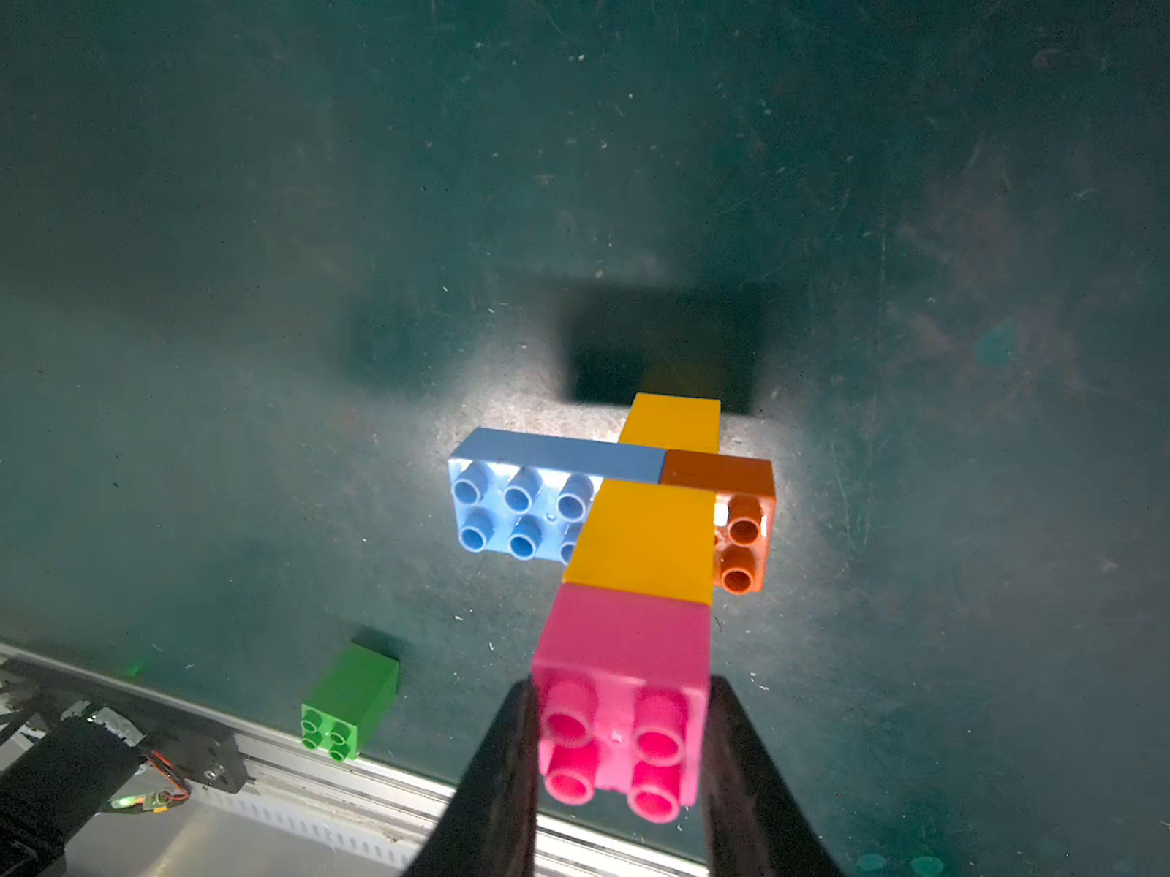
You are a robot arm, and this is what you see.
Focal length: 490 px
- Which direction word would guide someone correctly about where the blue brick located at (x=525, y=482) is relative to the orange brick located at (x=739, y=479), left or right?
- Left.
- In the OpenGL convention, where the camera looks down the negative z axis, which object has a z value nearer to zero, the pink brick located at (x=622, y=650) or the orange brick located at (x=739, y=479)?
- The pink brick.
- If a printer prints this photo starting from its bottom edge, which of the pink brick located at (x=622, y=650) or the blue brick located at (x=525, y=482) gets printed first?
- The pink brick.
